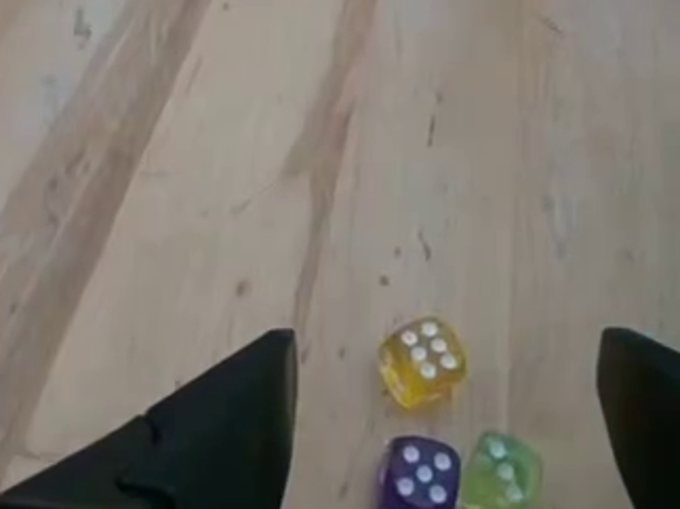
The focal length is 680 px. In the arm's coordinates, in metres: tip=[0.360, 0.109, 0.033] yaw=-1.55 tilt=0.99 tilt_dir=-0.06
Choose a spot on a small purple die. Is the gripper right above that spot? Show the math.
Small purple die: at (422, 465)
Going straight down, the gripper lands at: (414, 418)
Gap right in the picture ≈ 0.000 m
Gap up in the picture ≈ -0.011 m
Picture right, in the arm's axes = (cos(yaw), sin(yaw)) = (cos(-1.55), sin(-1.55)) = (0.021, -1.000)
Picture up, in the arm's axes = (-sin(yaw), cos(yaw)) = (1.000, 0.021)
Move = gap right × picture right + gap up × picture up = 0.000 × (0.021, -1.000) + (-0.011) × (1.000, 0.021) = (-0.011, 0.000) m
New position = tip + move = (0.360, 0.109) + (-0.011, 0.000) = (0.349, 0.109) m
Length of the move = √((-0.011)² + 0.000²) = 0.011 m
Lined up (within 0.02 m)? 0.011 < 0.02, so yes
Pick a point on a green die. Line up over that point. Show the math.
Green die: at (500, 472)
Going straight down, the gripper lands at: (414, 418)
Gap right in the picture ≈ 0.016 m
Gap up in the picture ≈ -0.009 m
Picture right, in the arm's axes = (cos(yaw), sin(yaw)) = (cos(-1.55), sin(-1.55)) = (0.021, -1.000)
Picture up, in the arm's axes = (-sin(yaw), cos(yaw)) = (1.000, 0.021)
Move = gap right × picture right + gap up × picture up = 0.016 × (0.021, -1.000) + (-0.009) × (1.000, 0.021) = (-0.009, -0.016) m
New position = tip + move = (0.360, 0.109) + (-0.009, -0.016) = (0.351, 0.093) m
Length of the move = √((-0.009)² + (-0.016)²) = 0.018 m
Lined up before moving (within 0.02 m)? 0.018 < 0.02, so yes
